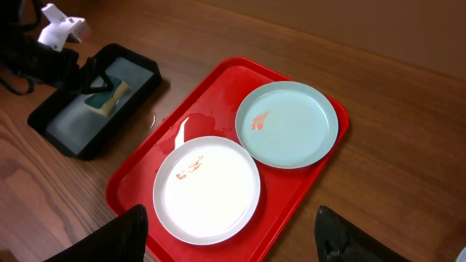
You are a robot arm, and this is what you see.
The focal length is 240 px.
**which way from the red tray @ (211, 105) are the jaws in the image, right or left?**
Right.

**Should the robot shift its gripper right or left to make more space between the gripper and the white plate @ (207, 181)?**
Right.

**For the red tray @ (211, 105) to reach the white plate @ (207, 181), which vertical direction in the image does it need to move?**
Down.

